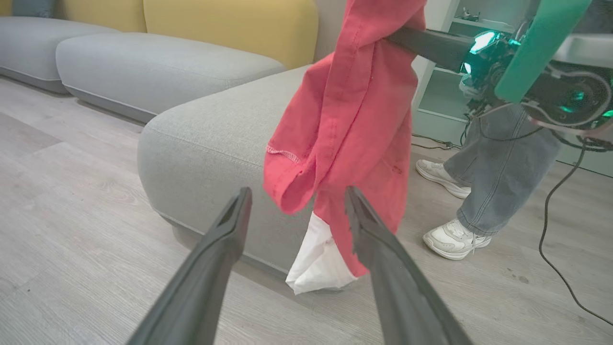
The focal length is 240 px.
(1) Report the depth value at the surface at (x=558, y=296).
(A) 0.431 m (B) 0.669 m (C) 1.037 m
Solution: (B)
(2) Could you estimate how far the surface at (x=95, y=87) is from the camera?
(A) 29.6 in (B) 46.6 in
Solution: (B)
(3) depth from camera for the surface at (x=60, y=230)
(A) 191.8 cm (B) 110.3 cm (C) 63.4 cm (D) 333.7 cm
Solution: (C)
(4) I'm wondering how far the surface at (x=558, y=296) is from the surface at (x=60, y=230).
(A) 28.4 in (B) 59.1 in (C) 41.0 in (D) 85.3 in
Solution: (B)
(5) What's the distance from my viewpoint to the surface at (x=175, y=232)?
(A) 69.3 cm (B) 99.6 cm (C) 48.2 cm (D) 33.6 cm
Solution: (A)
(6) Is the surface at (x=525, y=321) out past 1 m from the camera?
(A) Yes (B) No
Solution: (B)
